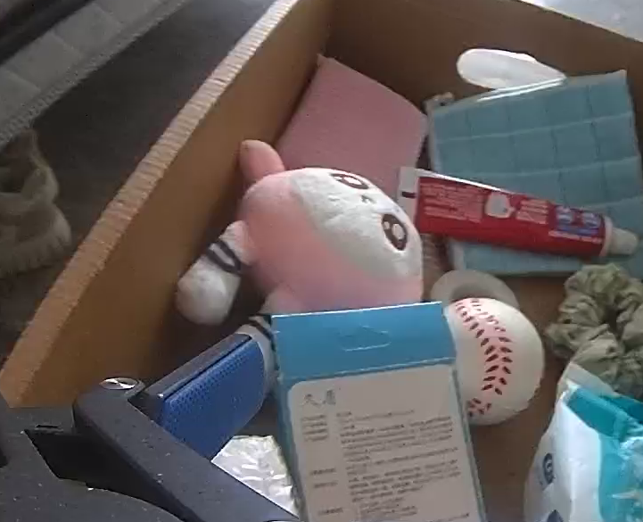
measured depth of the surface at (1, 308) (cm): 76.1
estimated 3D distance, the surface at (408, 12) to the surface at (61, 326) (cm): 30.9
the surface at (396, 44) depth from viewpoint (cm): 42.0
camera-to-surface at (61, 326) distance (cm): 18.4
closer: the surface at (94, 192) or the surface at (424, 229): surface at (424, 229)
nearest to cam (the surface at (408, 12)|the surface at (97, 249)): surface at (97, 249)
